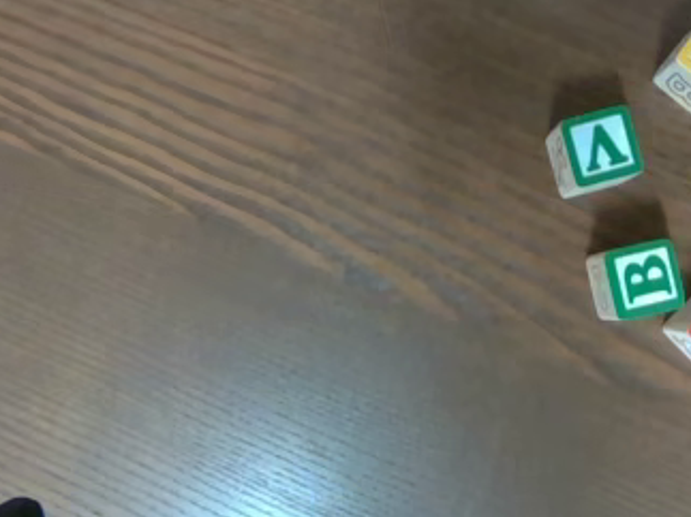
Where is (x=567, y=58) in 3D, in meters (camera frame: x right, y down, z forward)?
(0.106, -0.094, 0.328)

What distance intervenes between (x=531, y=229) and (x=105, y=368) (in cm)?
21.3

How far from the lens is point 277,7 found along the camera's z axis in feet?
1.12

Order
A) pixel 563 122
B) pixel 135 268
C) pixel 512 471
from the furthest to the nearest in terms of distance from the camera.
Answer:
pixel 135 268 → pixel 512 471 → pixel 563 122

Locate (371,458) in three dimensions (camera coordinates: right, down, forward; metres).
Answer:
(0.013, 0.095, 0.324)

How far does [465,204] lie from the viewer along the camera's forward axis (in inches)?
12.90

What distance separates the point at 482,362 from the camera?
322mm

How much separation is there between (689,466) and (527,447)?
0.252 ft

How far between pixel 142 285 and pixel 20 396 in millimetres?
80

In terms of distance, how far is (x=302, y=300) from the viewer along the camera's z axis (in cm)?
33.1

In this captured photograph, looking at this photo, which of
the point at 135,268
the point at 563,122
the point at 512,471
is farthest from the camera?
the point at 135,268

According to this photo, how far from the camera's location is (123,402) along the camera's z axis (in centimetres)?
33.5

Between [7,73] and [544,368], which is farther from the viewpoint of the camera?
[7,73]

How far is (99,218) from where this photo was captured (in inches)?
13.46

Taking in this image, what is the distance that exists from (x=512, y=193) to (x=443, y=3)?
9.6 centimetres

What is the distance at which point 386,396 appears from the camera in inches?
12.81

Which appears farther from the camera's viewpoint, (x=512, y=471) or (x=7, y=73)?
(x=7, y=73)

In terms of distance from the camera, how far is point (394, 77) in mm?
334

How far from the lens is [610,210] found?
322mm

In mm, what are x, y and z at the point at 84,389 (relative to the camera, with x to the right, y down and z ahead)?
(-125, 63, 337)

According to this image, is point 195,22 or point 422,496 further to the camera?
point 195,22

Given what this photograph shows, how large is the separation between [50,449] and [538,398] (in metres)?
0.23

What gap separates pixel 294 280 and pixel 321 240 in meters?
0.02
